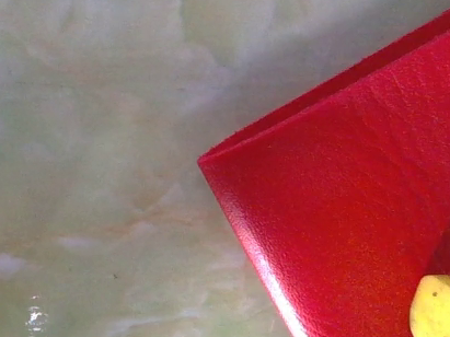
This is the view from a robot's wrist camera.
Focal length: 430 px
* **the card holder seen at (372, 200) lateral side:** right
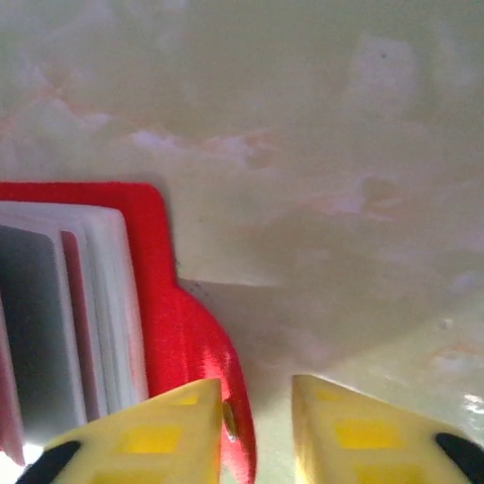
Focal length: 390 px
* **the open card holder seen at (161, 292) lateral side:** left
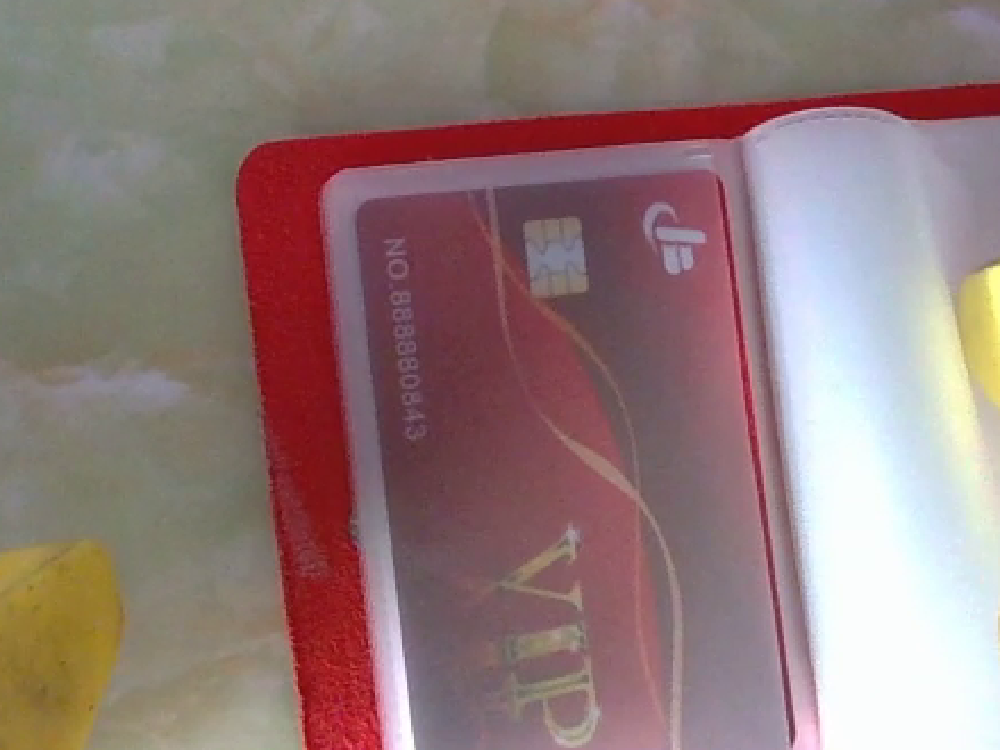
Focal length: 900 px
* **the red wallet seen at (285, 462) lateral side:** left
